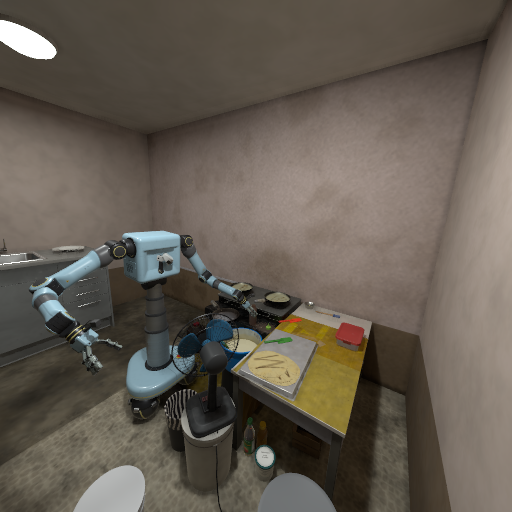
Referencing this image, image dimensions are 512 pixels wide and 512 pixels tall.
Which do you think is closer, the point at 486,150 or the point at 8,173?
the point at 486,150

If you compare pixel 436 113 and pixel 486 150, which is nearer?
pixel 486 150

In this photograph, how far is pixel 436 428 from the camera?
0.903 m

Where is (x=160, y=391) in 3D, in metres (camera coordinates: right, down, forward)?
(-0.650, 0.922, 1.429)

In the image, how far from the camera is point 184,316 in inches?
111.39

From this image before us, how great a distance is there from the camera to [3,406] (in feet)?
4.909

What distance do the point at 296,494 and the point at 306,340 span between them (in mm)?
737

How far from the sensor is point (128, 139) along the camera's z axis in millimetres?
2872

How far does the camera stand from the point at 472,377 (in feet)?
2.205

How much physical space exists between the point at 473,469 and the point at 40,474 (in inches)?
76.28

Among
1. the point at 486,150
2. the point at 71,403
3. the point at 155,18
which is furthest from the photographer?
the point at 71,403

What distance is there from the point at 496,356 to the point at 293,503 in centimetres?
86.1

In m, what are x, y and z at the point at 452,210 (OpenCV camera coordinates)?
(1.214, -0.281, 1.297)

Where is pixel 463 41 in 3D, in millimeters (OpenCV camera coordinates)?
(1211, -1252, 1226)

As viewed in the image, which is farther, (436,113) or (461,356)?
(436,113)

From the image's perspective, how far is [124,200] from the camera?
294.6cm

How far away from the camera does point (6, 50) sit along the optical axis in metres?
1.458

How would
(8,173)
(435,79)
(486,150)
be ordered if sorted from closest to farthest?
1. (486,150)
2. (435,79)
3. (8,173)

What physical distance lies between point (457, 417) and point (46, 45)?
283.1 centimetres

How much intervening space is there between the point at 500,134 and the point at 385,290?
45.64 inches

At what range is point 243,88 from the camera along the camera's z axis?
70.71 inches

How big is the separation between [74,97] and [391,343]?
12.160 ft

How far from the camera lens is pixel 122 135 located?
280.5 centimetres
